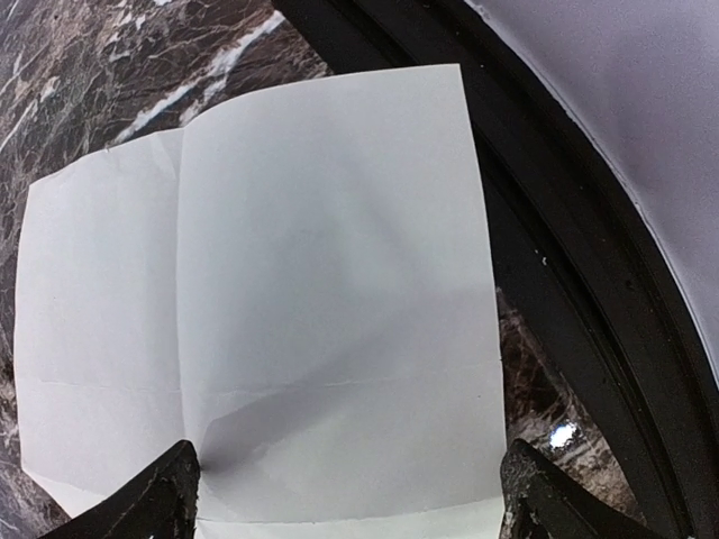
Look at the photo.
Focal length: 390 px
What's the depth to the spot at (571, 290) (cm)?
I'd estimate 10.2 centimetres.
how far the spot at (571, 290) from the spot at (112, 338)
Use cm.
~15.2 centimetres
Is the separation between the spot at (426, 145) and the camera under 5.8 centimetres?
no
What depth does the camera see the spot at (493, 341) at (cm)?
About 10.1 centimetres from the camera.
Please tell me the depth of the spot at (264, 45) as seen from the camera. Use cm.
It's roughly 11.4 centimetres from the lens.
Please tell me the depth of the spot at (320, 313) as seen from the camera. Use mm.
The depth is 106 millimetres.
